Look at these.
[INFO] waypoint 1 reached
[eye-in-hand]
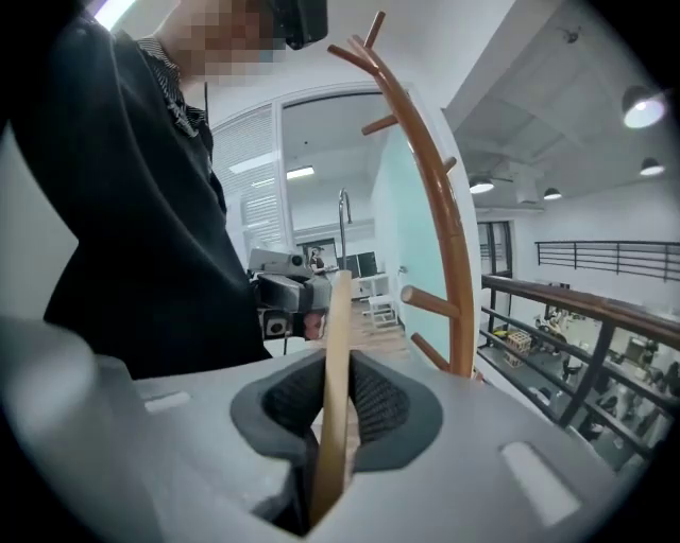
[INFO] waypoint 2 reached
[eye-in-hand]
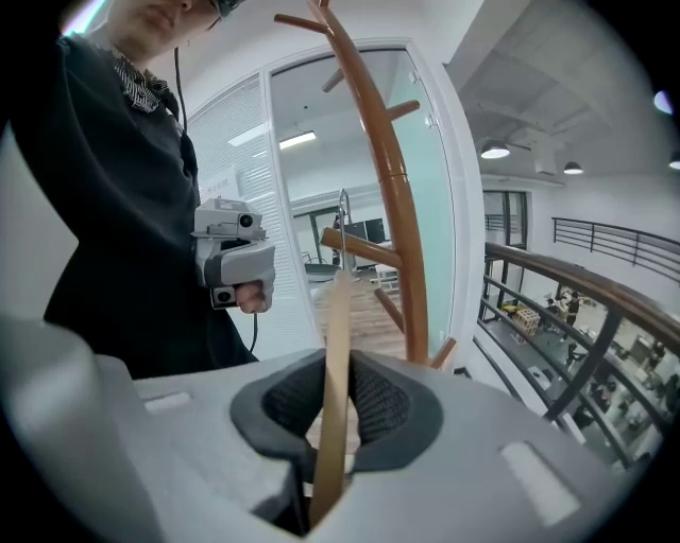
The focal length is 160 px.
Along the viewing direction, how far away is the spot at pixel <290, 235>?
89.0 centimeters
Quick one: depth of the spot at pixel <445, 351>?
21.7 centimeters
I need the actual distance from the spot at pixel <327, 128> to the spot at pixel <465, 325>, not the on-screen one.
406.8 centimeters
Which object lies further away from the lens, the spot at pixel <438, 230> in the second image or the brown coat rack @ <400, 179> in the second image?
the spot at pixel <438, 230> in the second image
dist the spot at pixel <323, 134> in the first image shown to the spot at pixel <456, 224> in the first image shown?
334.5 centimeters
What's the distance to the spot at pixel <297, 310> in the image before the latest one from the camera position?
13.7 centimeters
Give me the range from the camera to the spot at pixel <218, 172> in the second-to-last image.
85.2 centimeters
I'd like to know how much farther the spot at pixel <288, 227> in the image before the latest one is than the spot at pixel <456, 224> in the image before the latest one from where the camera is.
71.1 centimeters
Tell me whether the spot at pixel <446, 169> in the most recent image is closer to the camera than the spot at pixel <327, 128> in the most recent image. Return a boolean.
true
